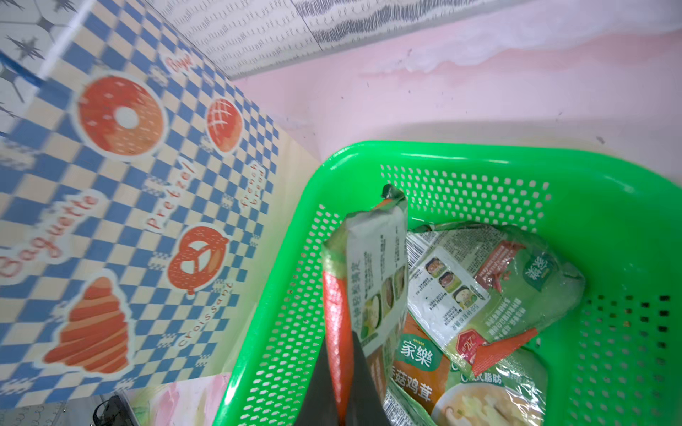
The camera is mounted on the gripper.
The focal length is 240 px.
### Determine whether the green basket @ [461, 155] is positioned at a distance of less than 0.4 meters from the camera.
yes

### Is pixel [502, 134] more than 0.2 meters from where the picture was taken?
yes

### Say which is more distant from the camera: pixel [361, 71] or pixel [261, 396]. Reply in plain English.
I'd go with pixel [361, 71].

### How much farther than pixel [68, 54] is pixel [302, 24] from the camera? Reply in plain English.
Close to 0.354 meters.

